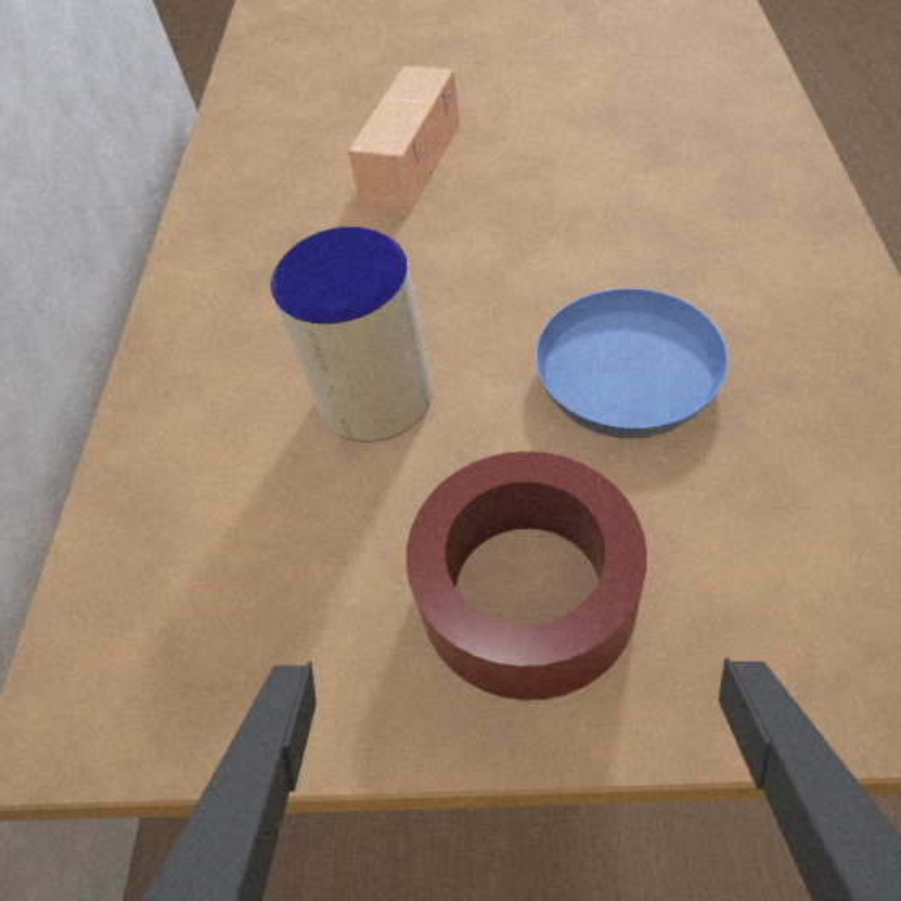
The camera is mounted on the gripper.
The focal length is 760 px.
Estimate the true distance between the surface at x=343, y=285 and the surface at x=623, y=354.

Approx. 7.4in.

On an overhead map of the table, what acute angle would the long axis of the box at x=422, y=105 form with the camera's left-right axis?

Approx. 72 degrees.

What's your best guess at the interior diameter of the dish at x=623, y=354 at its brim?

Approx. 4.4in.

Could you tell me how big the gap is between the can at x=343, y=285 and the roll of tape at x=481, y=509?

Approx. 2.8in.

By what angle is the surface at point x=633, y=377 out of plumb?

Approx. 90 degrees.

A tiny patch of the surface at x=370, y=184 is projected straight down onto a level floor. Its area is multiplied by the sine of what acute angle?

Approx. 0 degrees.

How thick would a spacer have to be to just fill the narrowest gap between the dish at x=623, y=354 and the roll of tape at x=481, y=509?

Approx. 1.8in.

